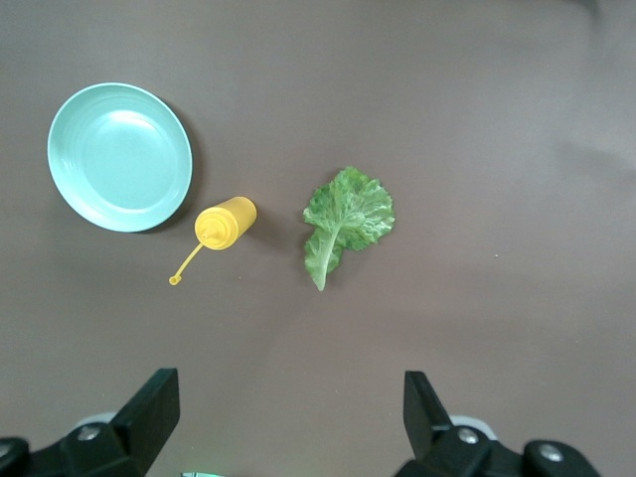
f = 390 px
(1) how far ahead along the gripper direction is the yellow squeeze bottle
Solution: 0.258 m forward.
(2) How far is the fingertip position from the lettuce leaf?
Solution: Around 0.384 m to the lettuce leaf.
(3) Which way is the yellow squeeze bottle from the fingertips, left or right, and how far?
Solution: I'd say 0.087 m to the left.
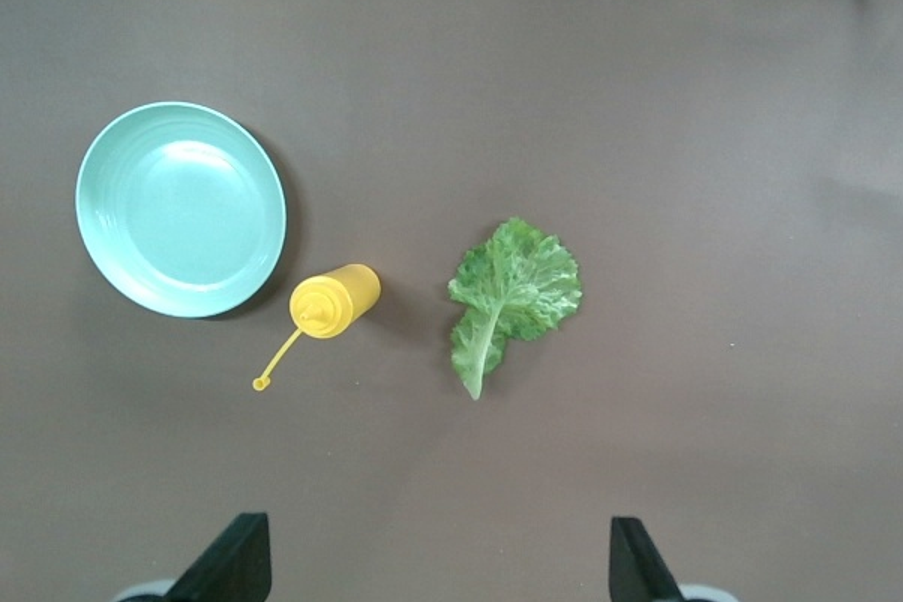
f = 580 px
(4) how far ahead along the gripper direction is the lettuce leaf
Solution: 0.398 m forward.
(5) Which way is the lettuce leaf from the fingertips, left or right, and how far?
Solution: I'd say 0.040 m to the right.
